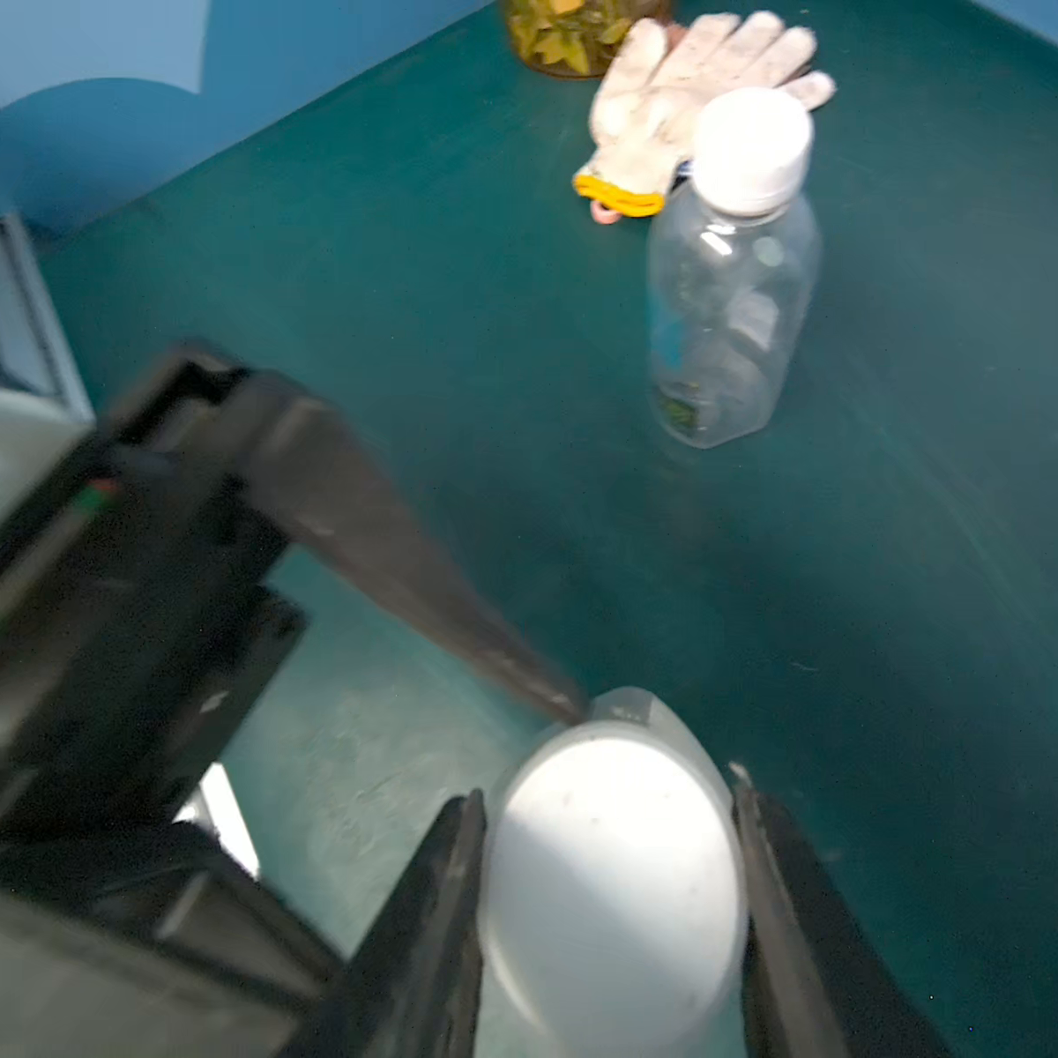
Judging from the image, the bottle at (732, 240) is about 15.6 cm long.
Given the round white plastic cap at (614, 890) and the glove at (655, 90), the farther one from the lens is the glove.
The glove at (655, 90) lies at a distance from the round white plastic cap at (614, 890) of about 48.3 cm.
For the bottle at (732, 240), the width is 6.7 cm.
